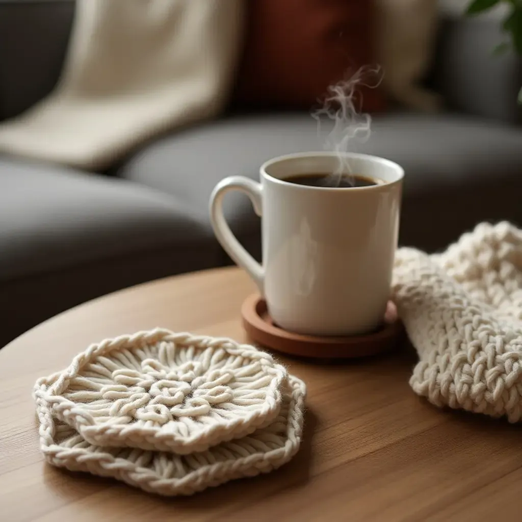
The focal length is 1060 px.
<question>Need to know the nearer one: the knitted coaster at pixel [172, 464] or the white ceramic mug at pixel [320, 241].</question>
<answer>I'd say the knitted coaster.</answer>
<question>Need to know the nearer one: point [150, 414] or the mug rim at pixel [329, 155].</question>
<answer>I'd say point [150, 414].</answer>
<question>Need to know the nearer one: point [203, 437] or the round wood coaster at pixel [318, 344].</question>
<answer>I'd say point [203, 437].</answer>
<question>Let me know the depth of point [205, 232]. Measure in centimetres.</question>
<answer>Maybe 94.7 centimetres.</answer>
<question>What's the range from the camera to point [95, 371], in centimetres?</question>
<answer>Maybe 57.2 centimetres.</answer>
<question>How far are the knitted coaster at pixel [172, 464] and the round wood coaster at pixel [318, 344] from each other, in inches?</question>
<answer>5.4 inches</answer>
